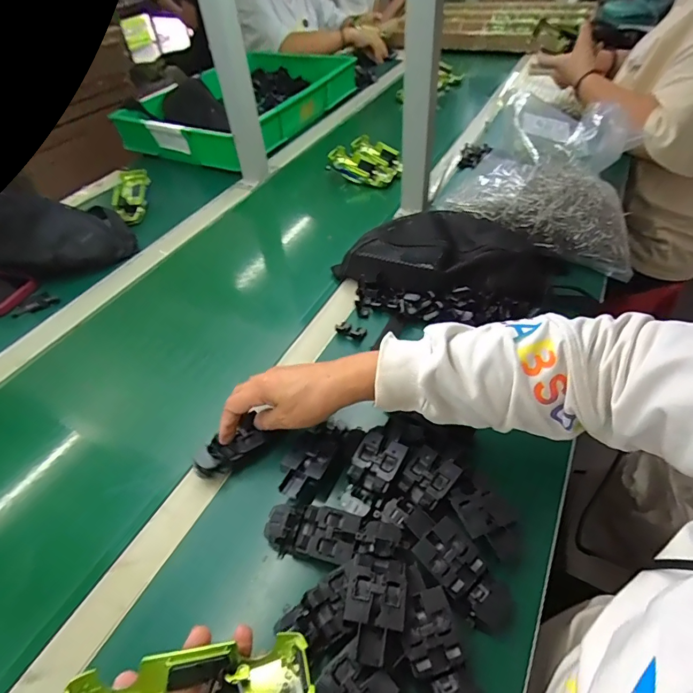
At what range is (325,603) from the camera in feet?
1.10

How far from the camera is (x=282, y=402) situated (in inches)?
15.27

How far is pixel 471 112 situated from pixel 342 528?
1914 mm

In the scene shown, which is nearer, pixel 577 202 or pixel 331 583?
pixel 331 583

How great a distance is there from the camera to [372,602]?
32.1cm

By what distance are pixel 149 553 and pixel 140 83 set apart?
263.8 centimetres

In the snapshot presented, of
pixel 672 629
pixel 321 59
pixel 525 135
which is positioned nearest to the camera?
pixel 672 629

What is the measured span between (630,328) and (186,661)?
36.7 cm

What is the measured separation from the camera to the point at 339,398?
1.240ft

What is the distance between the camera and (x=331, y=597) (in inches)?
13.23

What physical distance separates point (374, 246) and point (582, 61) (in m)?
0.77

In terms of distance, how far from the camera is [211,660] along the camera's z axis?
0.822 ft

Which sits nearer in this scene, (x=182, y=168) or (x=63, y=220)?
(x=63, y=220)

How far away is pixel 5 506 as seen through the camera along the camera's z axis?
0.43 metres

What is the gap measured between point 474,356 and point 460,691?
242 millimetres

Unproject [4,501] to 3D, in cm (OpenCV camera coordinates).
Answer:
(-34.5, 15.7, 43.2)

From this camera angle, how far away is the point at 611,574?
2.600 ft

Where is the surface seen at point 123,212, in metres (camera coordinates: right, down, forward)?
(-0.417, -0.252, 0.803)

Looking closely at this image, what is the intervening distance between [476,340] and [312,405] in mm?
152

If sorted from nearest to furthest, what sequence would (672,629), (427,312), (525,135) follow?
(672,629) < (427,312) < (525,135)

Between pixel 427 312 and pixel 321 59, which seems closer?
pixel 427 312

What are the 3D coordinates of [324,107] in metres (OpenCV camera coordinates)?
(-0.058, -0.619, 1.110)

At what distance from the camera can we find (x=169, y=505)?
16.31 inches
